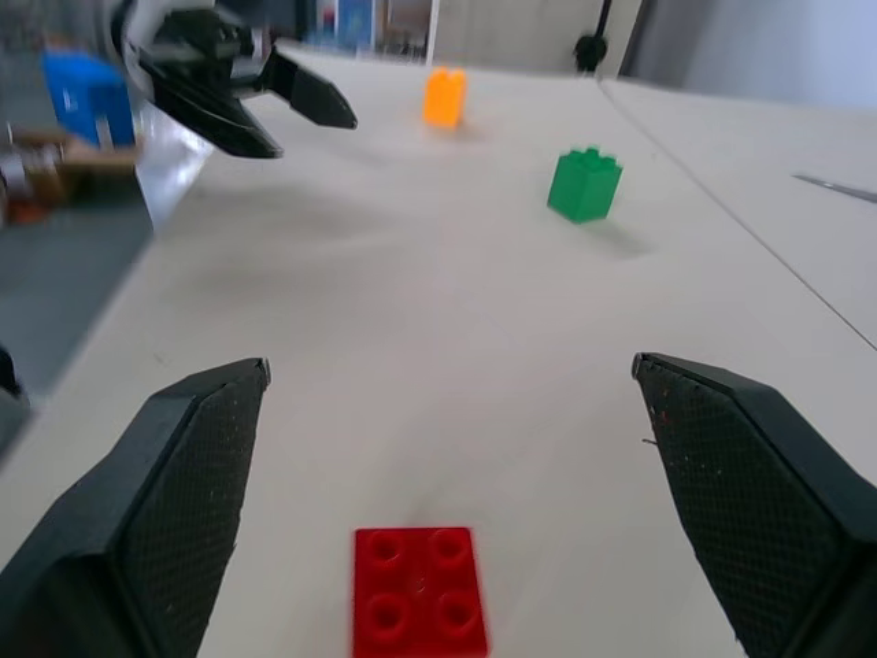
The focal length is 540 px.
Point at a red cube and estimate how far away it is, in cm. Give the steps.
Location: (415, 575)
Edges: (354, 592), (478, 592)
Span in the image = 478 - 354 = 124 px
Actual span ≈ 2.9 cm
Depth = focal length × actual span / span in the image = 540 × 2.9 / 124 = 12.6 cm
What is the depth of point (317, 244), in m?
0.310
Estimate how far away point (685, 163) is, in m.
0.483
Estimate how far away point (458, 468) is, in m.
0.195
